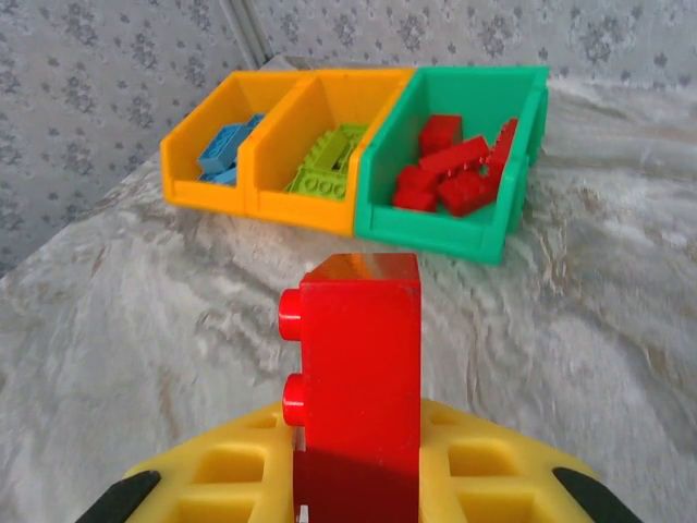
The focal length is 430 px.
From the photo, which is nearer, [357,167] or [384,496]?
[384,496]

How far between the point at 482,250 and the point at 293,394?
0.262 meters

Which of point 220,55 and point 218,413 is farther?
point 220,55

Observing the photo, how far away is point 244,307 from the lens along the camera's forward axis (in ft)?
1.252

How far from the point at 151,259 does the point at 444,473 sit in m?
0.459

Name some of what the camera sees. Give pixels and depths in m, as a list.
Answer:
- green bin [457, 234]: 0.319 m
- red brick [359, 371]: 0.067 m

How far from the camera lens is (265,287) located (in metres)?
0.392

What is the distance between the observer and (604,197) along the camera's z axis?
356mm

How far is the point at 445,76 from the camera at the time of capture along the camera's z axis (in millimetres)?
398

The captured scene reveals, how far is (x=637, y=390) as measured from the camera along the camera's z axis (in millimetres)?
258

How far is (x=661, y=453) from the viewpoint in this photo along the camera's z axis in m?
0.235

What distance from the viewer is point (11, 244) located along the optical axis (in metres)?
0.565

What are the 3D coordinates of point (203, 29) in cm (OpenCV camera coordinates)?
(-23.6, -37.3, 67.8)

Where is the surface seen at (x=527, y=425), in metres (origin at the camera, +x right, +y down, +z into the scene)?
(0.110, 0.101, 0.262)

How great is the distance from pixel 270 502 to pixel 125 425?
1.122ft

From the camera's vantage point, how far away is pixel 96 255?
491 millimetres

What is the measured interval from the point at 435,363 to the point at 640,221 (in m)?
0.201

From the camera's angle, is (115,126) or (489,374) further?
(115,126)
